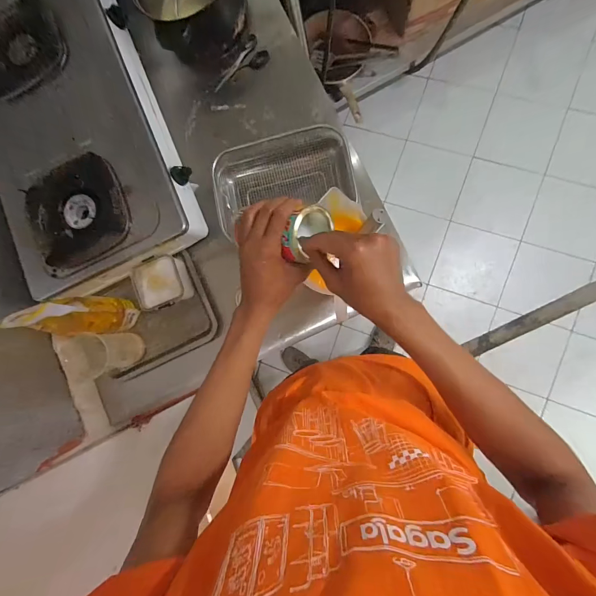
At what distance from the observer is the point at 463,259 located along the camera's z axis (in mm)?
1403

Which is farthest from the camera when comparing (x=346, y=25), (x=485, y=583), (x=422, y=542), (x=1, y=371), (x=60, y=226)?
(x=346, y=25)

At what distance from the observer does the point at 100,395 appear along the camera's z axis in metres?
0.741

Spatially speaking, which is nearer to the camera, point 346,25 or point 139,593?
point 139,593

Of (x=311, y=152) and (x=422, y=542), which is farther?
(x=311, y=152)

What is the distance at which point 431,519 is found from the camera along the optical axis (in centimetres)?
23.6

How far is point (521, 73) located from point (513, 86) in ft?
0.184

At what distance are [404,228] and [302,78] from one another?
32.97 inches

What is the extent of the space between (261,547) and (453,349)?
0.261 m

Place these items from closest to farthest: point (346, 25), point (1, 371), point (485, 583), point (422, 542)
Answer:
point (485, 583) → point (422, 542) → point (1, 371) → point (346, 25)

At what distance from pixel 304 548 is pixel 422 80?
1775 millimetres

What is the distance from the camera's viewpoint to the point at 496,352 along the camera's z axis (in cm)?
135.0

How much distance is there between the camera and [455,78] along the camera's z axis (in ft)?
4.709

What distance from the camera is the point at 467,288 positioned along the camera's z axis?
4.565ft

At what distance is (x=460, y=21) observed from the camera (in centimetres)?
126.2

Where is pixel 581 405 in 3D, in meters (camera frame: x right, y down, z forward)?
(1.136, 0.430, 1.280)

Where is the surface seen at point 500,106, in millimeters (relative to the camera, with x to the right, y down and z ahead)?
(891, -843, 1405)

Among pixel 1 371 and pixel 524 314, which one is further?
pixel 524 314

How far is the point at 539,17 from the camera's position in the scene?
1322 mm

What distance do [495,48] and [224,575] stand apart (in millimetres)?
1943

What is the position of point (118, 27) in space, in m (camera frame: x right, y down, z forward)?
(-0.421, -0.634, 0.748)

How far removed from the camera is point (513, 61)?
53.91 inches

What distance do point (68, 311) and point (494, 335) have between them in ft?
4.820
